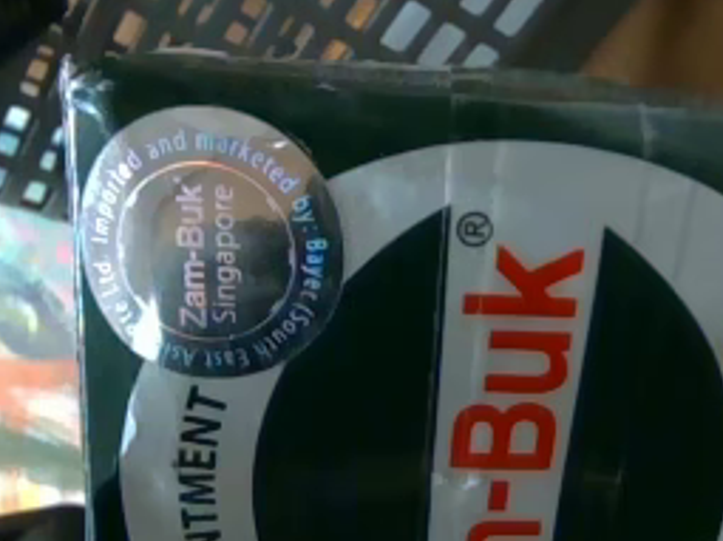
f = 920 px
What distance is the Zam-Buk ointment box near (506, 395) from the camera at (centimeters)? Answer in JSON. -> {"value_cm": 6.8}
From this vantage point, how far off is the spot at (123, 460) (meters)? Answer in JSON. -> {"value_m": 0.069}
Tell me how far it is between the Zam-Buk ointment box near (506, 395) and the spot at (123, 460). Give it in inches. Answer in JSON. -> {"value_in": 1.1}
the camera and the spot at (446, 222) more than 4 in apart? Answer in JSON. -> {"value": false}
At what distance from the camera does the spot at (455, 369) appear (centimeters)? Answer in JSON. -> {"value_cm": 6.7}
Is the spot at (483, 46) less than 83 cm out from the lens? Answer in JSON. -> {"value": true}
